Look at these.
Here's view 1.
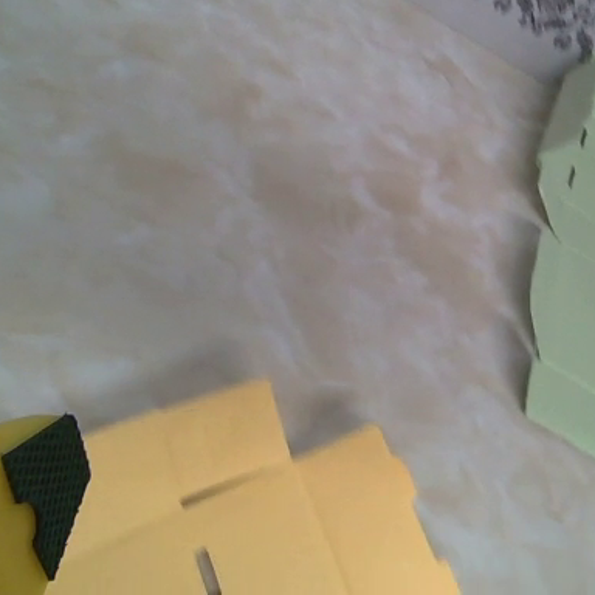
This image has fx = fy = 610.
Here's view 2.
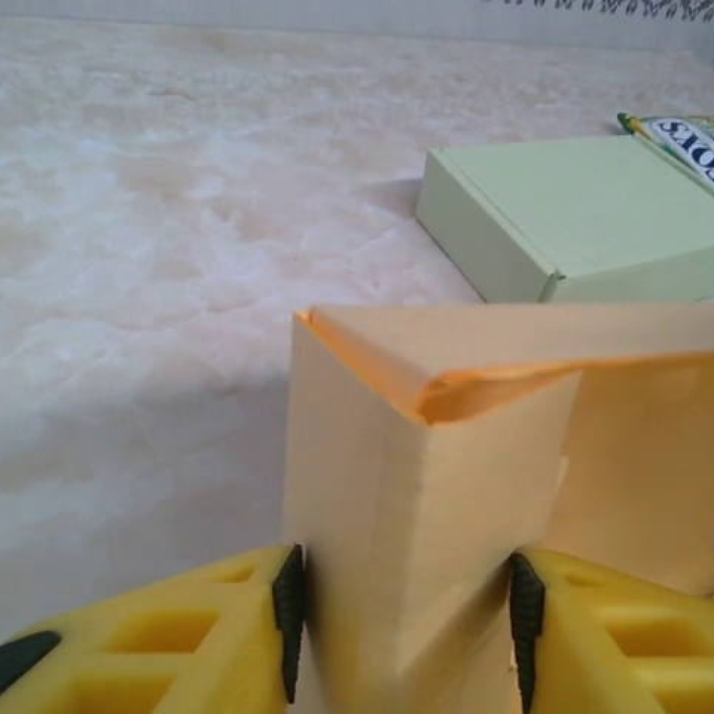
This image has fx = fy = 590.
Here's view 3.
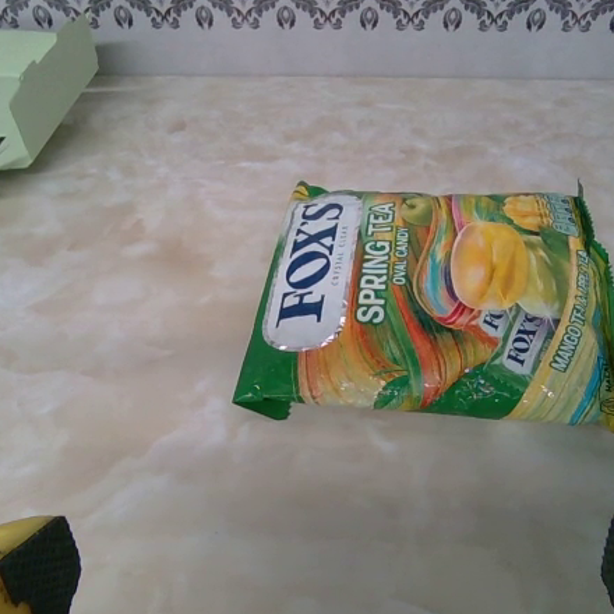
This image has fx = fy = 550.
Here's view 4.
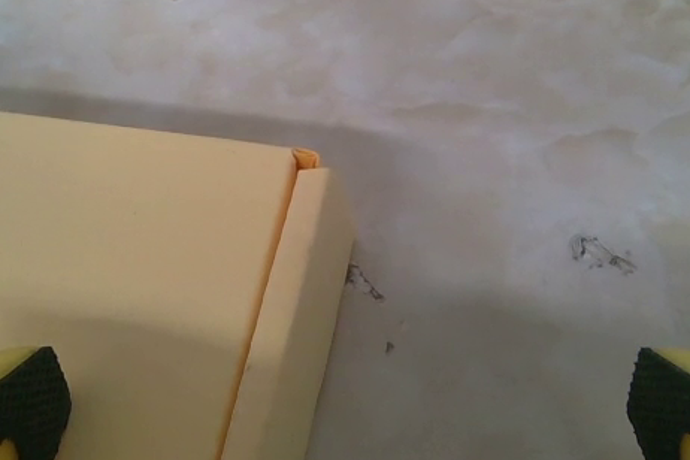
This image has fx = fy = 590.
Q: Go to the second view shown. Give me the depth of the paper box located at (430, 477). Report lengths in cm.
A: 6.7
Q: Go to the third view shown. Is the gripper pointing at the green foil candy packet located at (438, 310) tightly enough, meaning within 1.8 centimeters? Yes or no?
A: No.
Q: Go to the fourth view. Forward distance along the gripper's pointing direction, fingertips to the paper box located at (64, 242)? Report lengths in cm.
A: 2.0
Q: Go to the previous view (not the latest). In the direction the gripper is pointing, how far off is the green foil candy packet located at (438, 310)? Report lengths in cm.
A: 12.5
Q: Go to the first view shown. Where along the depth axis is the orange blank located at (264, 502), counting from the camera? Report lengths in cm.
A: 24.5
